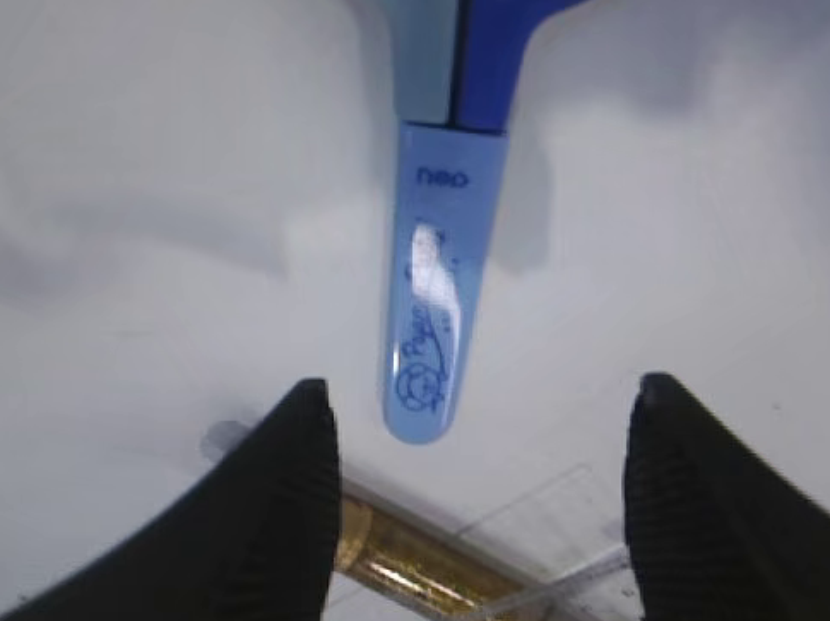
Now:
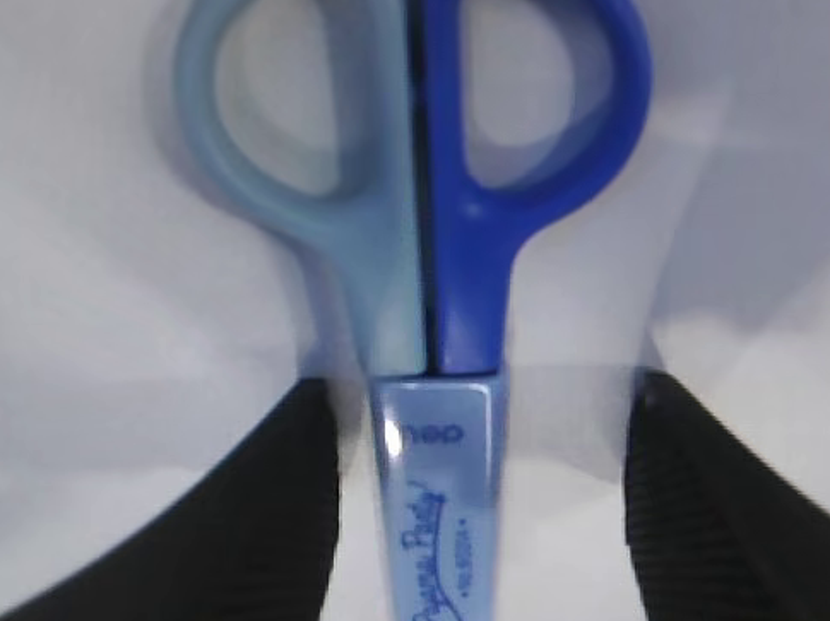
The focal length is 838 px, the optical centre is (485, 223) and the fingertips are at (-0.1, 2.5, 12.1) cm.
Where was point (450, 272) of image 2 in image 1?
[476, 42]
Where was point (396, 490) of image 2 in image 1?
[406, 223]
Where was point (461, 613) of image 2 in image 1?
[442, 347]
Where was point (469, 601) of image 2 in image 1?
[450, 336]
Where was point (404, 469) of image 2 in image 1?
[416, 205]
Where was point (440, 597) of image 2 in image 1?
[427, 329]
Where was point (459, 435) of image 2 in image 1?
[464, 182]
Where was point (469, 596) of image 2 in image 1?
[451, 331]
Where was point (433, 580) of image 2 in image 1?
[424, 312]
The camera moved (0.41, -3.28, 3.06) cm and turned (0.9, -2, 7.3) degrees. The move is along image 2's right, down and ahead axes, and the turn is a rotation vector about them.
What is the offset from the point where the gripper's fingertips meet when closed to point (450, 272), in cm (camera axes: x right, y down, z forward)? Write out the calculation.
Same point in image 1: (476, 42)
Lens distortion: small
With the camera's turn undone = (476, 42) rotated by (-0.9, 2, -7.3) degrees = (483, 56)
Parallax in y = 56 - 272 = -216 px
Pixels from centre = 56 - 223 = -167 px
Depth = (focal length * move down - pixels from centre * move ahead) / parallax = (838 * (-3.28) - (-167) * 3.06) / (-216) = (-2748.64 - (-511.02)) / (-216) = -2237.62 / (-216) = 10.4 cm
Right of the camera = (x - centre x) * depth / focal length = (450 - 485) * 10.4 / 838 = -0.4 cm
Down from the camera = (y - centre y) * depth / focal length = (272 - 223) * 10.4 / 838 = 0.6 cm
From the fingertips = (right, down, depth) - fingertips = (-0.4, 0.6, 10.4) - (-0.1, 2.5, 12.1) = (-0.3, -1.9, -1.7) cm
Between the fingers? no
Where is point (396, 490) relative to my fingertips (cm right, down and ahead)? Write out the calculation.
Same point in image 1: (406, 223)
Lens distortion: small
With the camera's turn undone = (406, 223) rotated by (-0.9, 2, -7.3) degrees = (437, 244)
Parallax in y = 244 - 490 = -246 px
Pixels from centre = 244 - 223 = 21 px
Depth = (focal length * move down - pixels from centre * move ahead) / parallax = (838 * (-3.28) - 21 * 3.06) / (-246) = (-2748.64 - 64.26) / (-246) = -2812.9 / (-246) = 11.4 cm
Right of the camera = (x - centre x) * depth / focal length = (396 - 485) * 11.4 / 838 = -1.2 cm
Down from the camera = (y - centre y) * depth / focal length = (490 - 223) * 11.4 / 838 = 3.6 cm
From the fingertips = (right, down, depth) - fingertips = (-1.2, 3.6, 11.4) - (-0.1, 2.5, 12.1) = (-1.1, 1.1, -0.7) cm
Between the fingers? yes
